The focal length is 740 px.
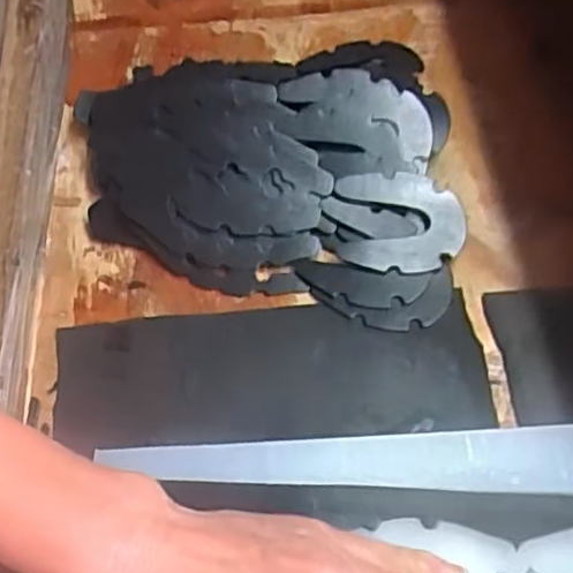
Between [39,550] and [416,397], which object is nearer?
[39,550]

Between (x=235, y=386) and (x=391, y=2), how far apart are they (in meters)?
0.337

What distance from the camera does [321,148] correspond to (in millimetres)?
473

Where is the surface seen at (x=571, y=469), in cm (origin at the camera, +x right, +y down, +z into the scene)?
(13.6, 9.0, 36.2)

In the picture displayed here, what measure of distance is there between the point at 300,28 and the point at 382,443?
0.338m

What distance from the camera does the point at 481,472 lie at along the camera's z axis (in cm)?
36.0

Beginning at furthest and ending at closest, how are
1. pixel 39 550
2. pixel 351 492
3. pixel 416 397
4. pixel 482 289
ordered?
pixel 482 289 → pixel 416 397 → pixel 351 492 → pixel 39 550

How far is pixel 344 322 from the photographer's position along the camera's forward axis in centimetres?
43.0

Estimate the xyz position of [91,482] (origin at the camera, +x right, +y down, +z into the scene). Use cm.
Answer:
(-8.4, 8.4, 30.5)

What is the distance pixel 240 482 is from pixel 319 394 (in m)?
0.069

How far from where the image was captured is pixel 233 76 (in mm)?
502

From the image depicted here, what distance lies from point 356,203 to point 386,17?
183 millimetres

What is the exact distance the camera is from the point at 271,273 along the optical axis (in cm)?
44.9

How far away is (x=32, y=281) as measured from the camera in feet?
1.489

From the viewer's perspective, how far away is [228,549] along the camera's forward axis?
29.0cm

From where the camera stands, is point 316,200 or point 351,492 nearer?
point 351,492

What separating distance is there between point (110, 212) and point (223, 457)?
186mm

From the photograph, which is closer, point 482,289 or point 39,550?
point 39,550

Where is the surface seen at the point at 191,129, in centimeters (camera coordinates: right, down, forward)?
(-6.0, -9.6, 47.2)

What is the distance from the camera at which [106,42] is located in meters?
0.573

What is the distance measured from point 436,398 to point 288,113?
202mm

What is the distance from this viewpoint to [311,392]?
15.68 inches

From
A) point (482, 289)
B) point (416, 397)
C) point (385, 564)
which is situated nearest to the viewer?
point (385, 564)
